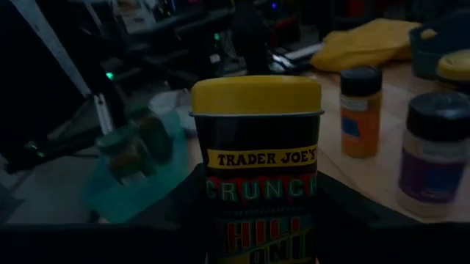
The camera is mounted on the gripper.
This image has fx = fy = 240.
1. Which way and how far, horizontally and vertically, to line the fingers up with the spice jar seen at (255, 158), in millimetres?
Shift 5 millimetres to the left and 22 millimetres up.
